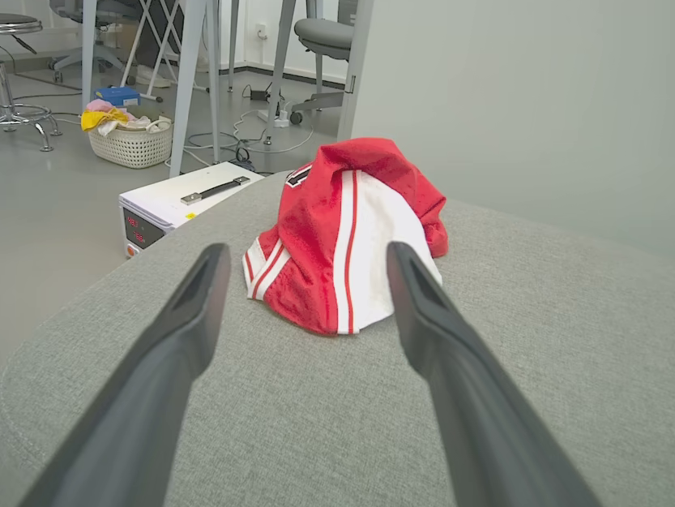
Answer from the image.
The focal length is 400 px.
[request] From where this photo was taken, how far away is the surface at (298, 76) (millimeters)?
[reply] Approx. 2927 millimeters.
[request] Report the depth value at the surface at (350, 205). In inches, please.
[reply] Approx. 13.3 inches.
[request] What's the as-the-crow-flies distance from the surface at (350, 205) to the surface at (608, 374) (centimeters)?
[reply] Approx. 22.2 centimeters.
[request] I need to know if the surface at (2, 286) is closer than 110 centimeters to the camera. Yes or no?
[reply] Yes.
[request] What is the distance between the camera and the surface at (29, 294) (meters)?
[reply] Approx. 0.761 meters.
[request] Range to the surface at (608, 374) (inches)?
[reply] Approx. 11.8 inches.
